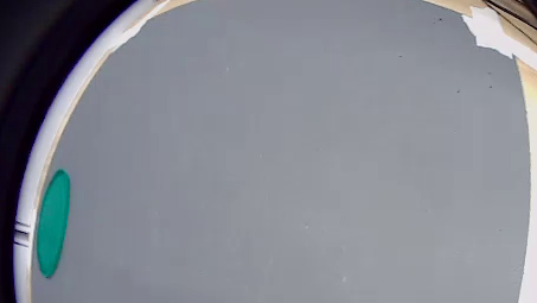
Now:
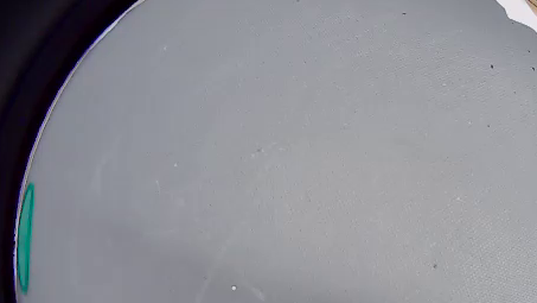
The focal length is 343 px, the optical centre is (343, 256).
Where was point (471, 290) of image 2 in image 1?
[449, 227]
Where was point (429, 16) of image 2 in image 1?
[418, 56]
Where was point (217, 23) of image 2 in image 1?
[269, 55]
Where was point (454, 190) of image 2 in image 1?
[434, 170]
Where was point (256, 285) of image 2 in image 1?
[321, 225]
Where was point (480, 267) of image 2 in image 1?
[454, 214]
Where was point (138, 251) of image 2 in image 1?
[229, 210]
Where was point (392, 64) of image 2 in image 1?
[395, 96]
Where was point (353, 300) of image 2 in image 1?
[380, 231]
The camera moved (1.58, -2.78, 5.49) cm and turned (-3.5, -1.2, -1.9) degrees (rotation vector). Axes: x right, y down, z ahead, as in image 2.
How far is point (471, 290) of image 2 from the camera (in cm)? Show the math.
In image 1: (449, 227)
Lens distortion: too large to triangulate
Estimated depth ≈ 8.0 cm
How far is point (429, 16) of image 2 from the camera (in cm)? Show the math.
In image 1: (418, 56)
Lens distortion: too large to triangulate
Estimated depth ≈ 8.2 cm
